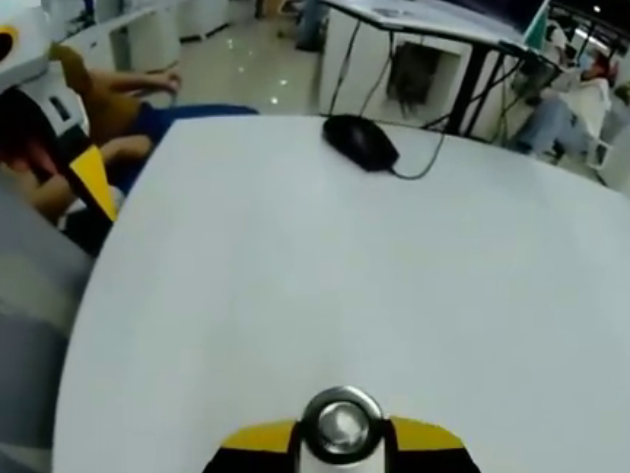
the washer at pixel (312,428) z-depth: 110 mm
point (242,155) distance from viewpoint: 359 mm
distance from point (341,140) to the washer at pixel (312,428): 319 mm
point (234,250) compared to point (341,140), nearer: point (234,250)
point (261,403) depth value: 183 mm
depth at point (206,424): 170 mm
